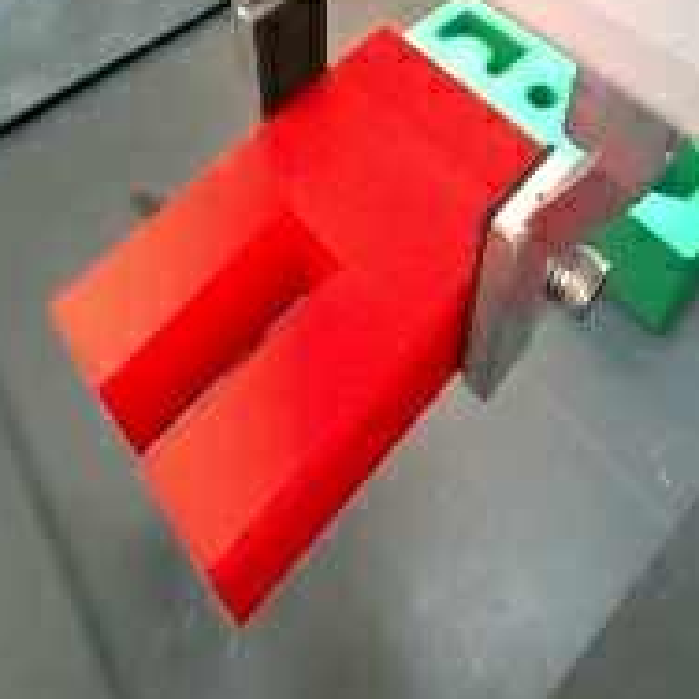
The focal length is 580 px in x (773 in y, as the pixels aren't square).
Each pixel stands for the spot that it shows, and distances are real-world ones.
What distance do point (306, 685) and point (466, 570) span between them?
0.088 meters

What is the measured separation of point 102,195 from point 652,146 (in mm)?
421

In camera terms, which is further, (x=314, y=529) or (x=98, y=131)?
(x=98, y=131)

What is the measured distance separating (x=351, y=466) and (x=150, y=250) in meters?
0.060

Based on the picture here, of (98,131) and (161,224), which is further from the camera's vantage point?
(98,131)

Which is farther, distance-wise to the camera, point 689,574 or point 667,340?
point 667,340

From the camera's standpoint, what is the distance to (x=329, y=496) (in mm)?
118

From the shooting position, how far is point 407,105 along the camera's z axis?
14.9 centimetres

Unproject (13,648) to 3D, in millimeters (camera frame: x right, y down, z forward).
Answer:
(-145, 97, 249)

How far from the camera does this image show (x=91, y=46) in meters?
0.497

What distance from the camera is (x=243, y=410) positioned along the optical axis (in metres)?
0.115

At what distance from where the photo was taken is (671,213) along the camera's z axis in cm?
32.3

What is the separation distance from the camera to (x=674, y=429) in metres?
0.316

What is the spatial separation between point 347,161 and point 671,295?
261 millimetres

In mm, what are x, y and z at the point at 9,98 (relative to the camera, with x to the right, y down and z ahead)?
(-276, -153, 473)

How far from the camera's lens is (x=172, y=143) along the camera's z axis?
0.459 m

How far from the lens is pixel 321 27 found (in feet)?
0.495
